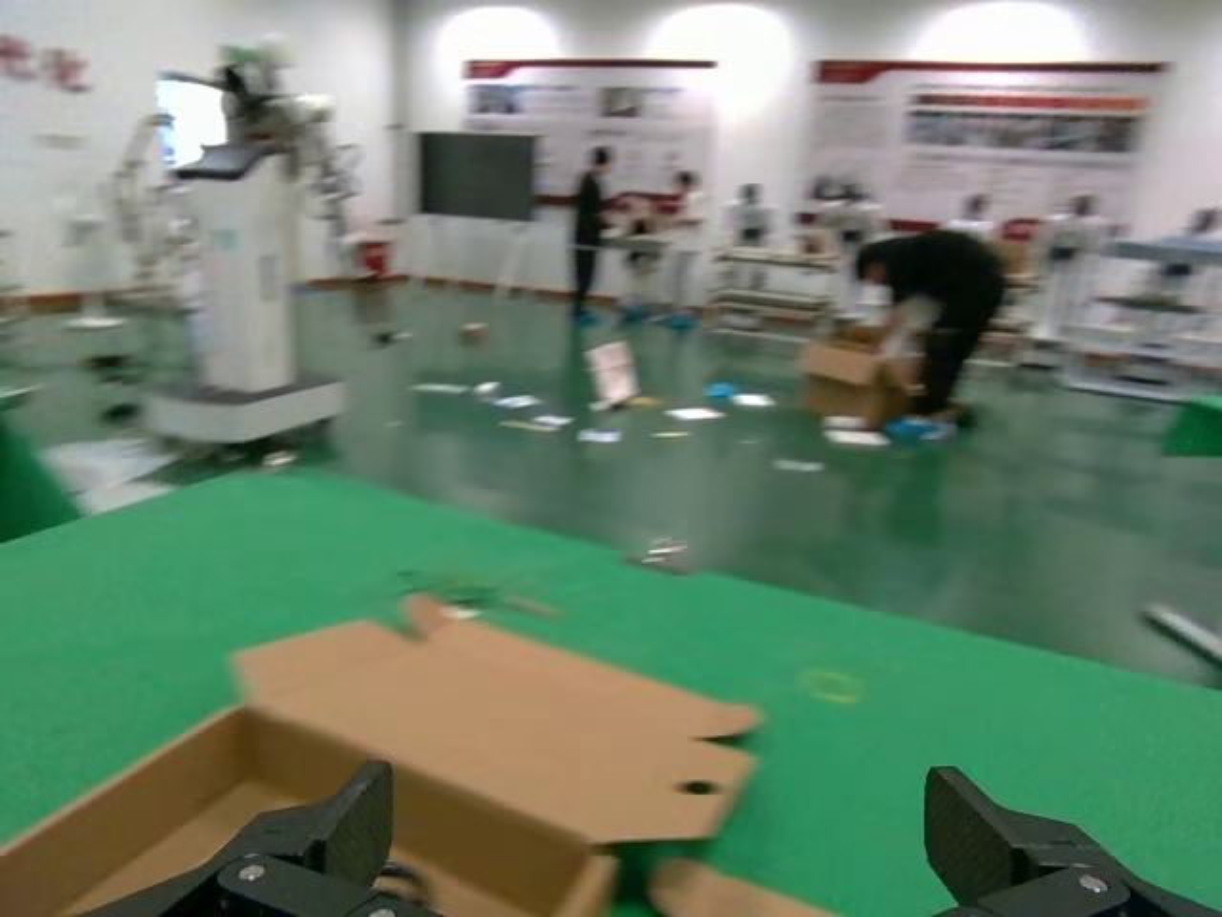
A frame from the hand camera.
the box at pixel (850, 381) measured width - 0.39 m
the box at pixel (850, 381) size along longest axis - 0.63 m
